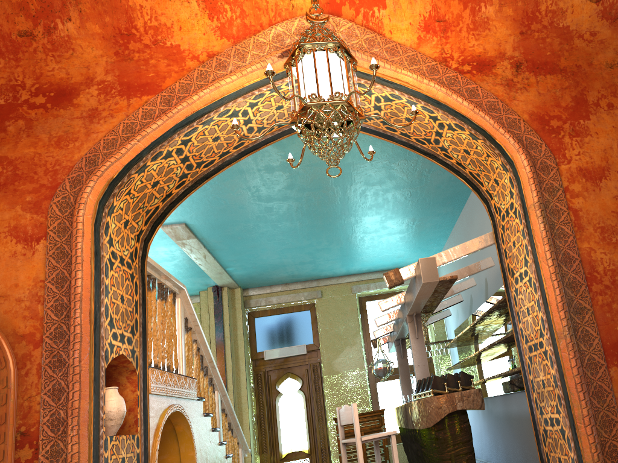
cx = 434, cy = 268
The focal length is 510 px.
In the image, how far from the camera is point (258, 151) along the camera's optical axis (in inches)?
244

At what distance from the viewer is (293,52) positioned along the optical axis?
11.5ft

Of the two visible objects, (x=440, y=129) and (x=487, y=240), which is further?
(x=487, y=240)

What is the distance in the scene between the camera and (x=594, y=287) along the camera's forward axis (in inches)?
175

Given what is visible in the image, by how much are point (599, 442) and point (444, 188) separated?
5095 millimetres

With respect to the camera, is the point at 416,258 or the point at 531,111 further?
the point at 416,258

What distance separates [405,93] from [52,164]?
301 centimetres

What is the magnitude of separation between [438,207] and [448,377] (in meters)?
4.08

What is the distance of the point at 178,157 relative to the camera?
478 cm

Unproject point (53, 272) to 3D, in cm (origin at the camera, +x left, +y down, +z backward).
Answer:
(285, 3, -386)

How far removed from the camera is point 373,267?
468 inches

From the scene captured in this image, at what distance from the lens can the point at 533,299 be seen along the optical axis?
4744 millimetres

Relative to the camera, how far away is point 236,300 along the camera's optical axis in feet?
37.1

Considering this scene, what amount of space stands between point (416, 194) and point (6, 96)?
5188mm

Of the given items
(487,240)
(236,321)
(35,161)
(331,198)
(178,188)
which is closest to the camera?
(35,161)

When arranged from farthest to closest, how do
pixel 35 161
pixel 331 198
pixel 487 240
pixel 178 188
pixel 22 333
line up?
pixel 331 198, pixel 487 240, pixel 178 188, pixel 35 161, pixel 22 333

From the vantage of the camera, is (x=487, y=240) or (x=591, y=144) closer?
(x=591, y=144)

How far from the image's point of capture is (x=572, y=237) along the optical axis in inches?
179

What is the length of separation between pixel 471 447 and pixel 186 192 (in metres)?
3.99

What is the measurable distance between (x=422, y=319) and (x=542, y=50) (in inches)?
137

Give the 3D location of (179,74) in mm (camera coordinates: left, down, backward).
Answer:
(2239, -1692, -4483)

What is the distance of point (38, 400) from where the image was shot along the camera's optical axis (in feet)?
11.9

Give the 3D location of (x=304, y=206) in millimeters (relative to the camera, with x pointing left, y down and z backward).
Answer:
(2002, -957, -7946)
